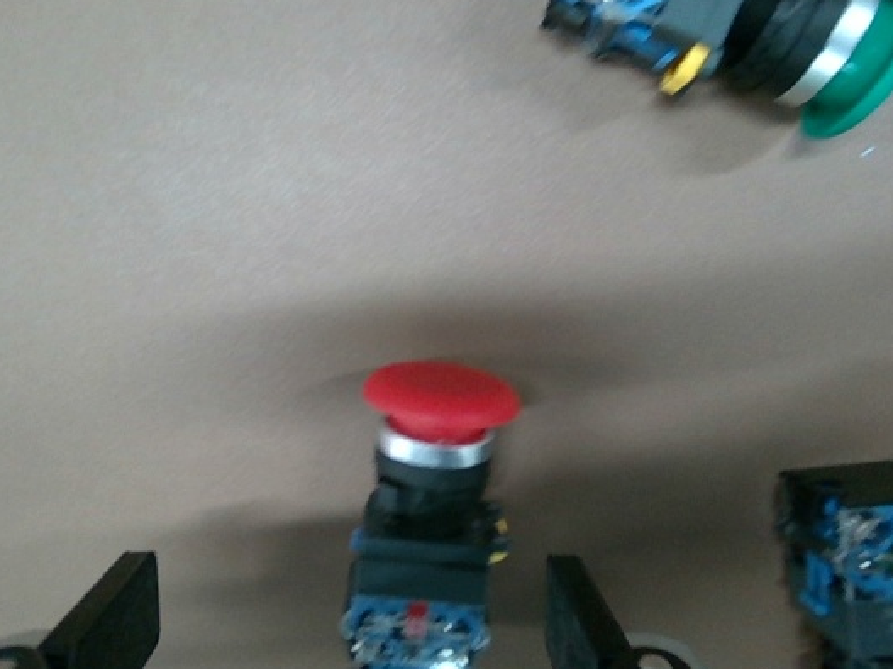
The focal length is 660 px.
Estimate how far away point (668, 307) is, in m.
0.177
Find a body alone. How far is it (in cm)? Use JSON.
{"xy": [865, 558], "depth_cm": 15.6}
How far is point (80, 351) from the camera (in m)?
0.182
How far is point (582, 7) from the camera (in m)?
0.149
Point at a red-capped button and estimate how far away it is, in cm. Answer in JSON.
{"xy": [432, 500], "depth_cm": 15.9}
